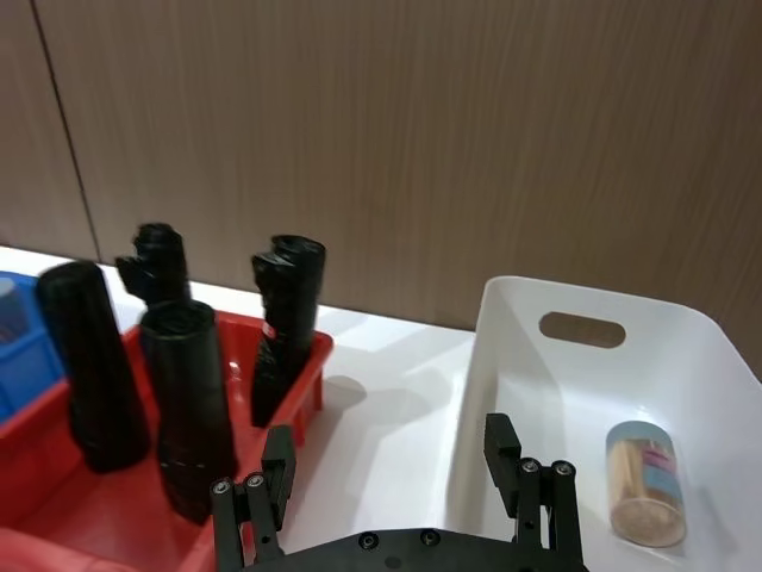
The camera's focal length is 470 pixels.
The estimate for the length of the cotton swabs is 8.7 centimetres.
